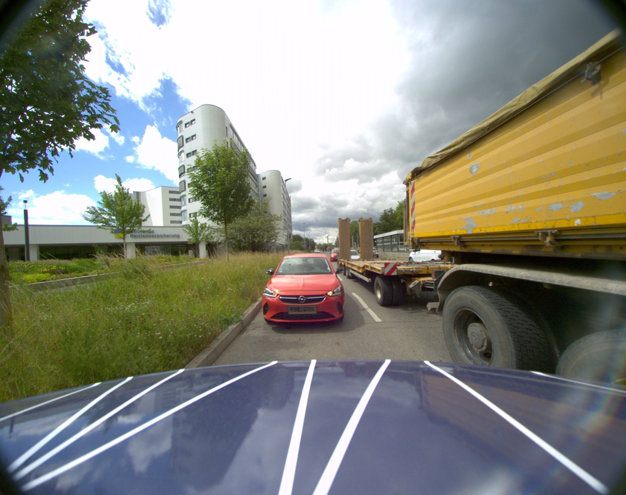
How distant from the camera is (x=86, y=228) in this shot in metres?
30.4

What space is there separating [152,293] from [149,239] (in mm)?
35921

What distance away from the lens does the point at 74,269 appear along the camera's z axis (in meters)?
12.5

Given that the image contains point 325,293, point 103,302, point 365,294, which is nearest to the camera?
point 325,293

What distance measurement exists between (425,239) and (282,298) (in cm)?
260

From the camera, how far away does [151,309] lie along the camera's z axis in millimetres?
4360

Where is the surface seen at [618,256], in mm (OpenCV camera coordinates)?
(1521, 34, 1099)

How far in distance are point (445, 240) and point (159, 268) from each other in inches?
300

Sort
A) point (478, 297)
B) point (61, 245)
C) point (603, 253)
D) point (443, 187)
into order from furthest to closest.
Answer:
point (61, 245), point (478, 297), point (443, 187), point (603, 253)

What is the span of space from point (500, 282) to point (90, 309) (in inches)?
282

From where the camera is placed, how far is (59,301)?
5662 mm

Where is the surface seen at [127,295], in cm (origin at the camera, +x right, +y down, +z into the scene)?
(-452, 110, 533)

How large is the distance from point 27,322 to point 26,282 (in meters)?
10.1

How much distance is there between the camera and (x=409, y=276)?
17.1ft

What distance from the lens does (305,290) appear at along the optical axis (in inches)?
170

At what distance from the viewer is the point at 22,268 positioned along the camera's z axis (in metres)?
10.7

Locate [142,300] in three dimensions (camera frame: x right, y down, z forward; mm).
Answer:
(-4037, 1180, 5152)

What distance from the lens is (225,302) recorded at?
554cm

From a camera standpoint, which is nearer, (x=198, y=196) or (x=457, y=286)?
(x=457, y=286)

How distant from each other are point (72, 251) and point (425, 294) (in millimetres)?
57964

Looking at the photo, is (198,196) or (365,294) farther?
(198,196)

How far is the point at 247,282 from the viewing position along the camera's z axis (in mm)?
7767

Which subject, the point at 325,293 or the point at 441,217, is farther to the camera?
the point at 325,293
